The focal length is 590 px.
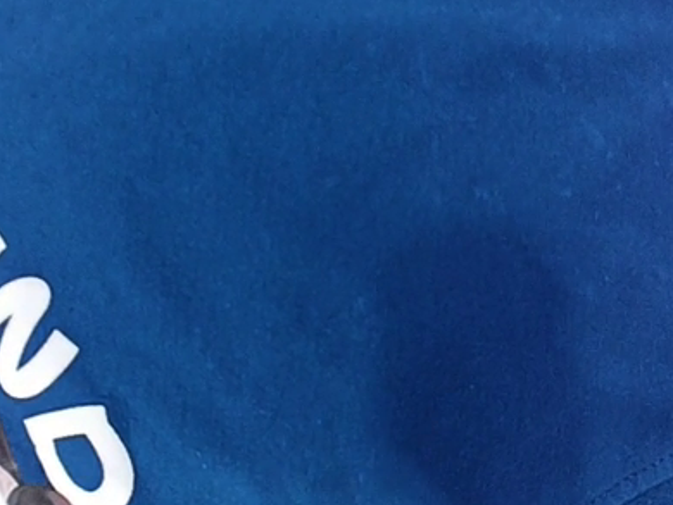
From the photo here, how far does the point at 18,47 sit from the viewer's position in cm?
13.0

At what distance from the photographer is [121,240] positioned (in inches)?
4.99

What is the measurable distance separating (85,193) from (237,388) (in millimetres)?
57

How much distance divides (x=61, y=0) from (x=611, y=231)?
14.3 cm

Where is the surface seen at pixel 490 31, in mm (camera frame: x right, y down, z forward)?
(34, -48, 121)

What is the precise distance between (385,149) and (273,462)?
72mm

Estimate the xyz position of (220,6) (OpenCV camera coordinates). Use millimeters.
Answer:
(-27, -57, 126)

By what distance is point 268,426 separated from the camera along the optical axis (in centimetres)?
12.4

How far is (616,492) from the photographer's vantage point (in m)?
0.12

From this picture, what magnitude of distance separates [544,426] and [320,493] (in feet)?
0.17

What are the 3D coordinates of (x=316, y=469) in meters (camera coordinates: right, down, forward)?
(-0.004, 0.047, 0.123)

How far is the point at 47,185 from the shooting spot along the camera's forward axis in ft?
0.42

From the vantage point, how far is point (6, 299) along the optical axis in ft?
0.42

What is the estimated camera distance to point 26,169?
129mm

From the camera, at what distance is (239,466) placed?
0.12 m

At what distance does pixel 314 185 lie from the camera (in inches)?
4.86

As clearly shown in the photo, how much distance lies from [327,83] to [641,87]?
0.07m

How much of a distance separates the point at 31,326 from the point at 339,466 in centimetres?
7.9
